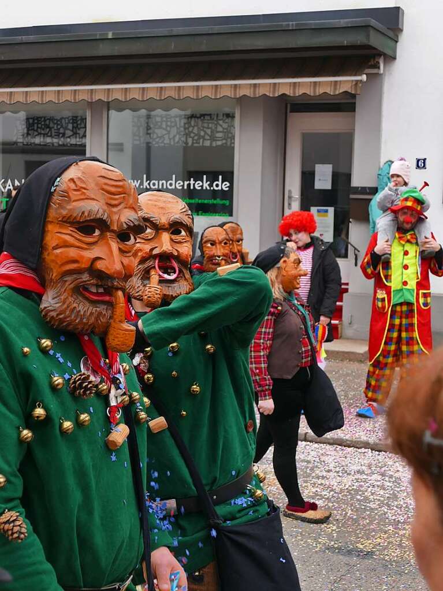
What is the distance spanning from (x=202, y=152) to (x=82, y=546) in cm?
1023

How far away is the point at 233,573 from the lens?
276 centimetres

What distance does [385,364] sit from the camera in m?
7.75

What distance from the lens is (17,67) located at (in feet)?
40.8

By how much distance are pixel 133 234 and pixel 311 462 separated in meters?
4.81

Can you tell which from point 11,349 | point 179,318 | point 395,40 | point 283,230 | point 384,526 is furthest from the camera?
point 395,40

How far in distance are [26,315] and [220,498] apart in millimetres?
1101

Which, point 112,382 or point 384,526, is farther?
point 384,526

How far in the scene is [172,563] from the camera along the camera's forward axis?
94.7 inches

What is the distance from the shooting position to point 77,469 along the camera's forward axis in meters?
1.96

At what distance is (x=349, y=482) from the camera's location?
6262mm

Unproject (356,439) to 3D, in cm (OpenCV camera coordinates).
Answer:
(112, 119, 719)

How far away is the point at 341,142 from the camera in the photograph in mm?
11547

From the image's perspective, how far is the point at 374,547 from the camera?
507 centimetres

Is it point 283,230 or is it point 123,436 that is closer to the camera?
point 123,436

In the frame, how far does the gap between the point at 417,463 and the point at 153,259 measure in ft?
6.53

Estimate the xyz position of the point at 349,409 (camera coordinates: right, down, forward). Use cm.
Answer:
(120, 108, 820)

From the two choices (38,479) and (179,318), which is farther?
(179,318)

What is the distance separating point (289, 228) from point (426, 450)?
7.56 metres

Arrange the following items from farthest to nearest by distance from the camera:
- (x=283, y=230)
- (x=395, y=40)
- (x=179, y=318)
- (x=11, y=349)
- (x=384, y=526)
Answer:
1. (x=395, y=40)
2. (x=283, y=230)
3. (x=384, y=526)
4. (x=179, y=318)
5. (x=11, y=349)

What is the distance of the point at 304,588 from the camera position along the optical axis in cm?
458

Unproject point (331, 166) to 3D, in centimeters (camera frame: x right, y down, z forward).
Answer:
(147, -173, 1163)

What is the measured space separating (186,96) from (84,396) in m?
9.56
